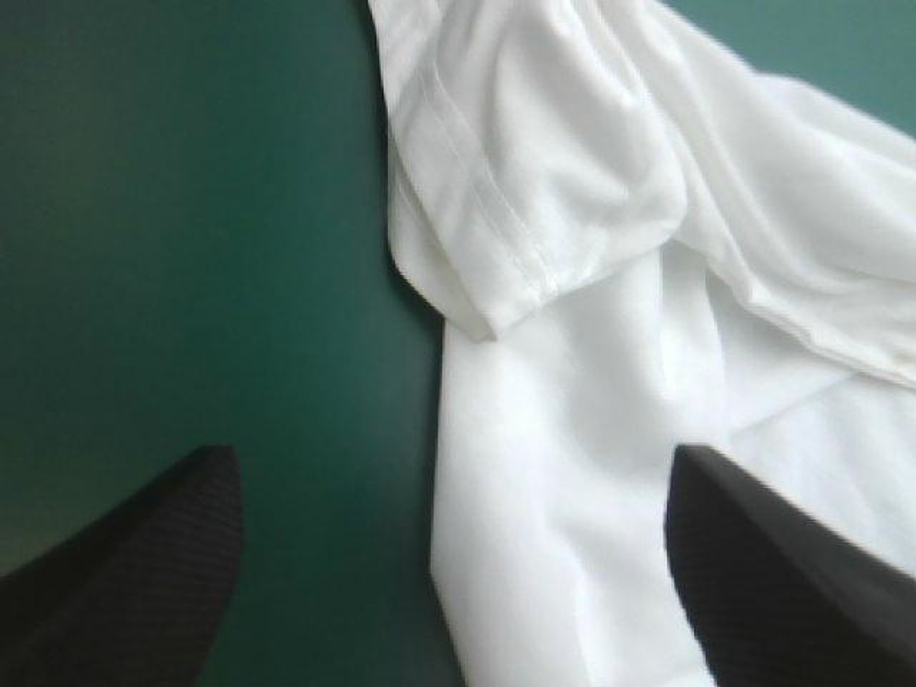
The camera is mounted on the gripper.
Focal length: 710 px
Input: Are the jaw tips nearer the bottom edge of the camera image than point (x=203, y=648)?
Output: No.
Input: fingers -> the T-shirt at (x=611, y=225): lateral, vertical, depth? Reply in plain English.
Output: 1.9 in right, 0.8 in up and 4.2 in forward to reach the T-shirt.
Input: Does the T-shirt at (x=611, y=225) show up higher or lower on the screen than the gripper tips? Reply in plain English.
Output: The T-shirt at (x=611, y=225) is higher in the picture.
